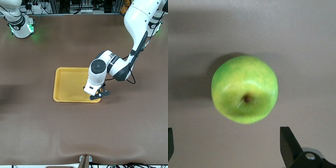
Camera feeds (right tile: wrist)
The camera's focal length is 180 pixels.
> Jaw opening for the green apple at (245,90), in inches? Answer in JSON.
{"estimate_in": 3.1}
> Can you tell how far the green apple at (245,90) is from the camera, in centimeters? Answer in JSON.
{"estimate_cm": 20.1}
